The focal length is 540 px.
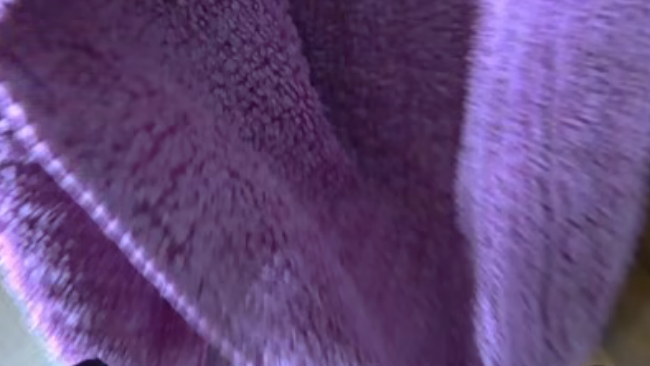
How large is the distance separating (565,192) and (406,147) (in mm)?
37

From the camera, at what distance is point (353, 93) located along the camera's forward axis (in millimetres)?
131

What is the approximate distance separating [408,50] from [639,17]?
48 millimetres

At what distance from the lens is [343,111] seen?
0.430 ft

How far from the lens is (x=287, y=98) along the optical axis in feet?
0.381

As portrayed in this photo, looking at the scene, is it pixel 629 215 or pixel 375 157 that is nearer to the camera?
pixel 629 215

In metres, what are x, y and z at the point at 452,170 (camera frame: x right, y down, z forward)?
(0.029, -0.003, 0.122)

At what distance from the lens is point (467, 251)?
0.382ft

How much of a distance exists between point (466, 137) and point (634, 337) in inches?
2.39

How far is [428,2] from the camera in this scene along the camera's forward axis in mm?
125

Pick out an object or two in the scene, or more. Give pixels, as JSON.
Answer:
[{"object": "cloth", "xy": [314, 162]}]

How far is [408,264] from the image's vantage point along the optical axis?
0.391 ft

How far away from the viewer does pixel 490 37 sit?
0.374 ft

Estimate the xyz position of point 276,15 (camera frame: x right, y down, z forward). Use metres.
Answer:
(-0.010, -0.036, 0.118)

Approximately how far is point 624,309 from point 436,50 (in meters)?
0.074

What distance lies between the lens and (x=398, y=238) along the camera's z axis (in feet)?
0.399
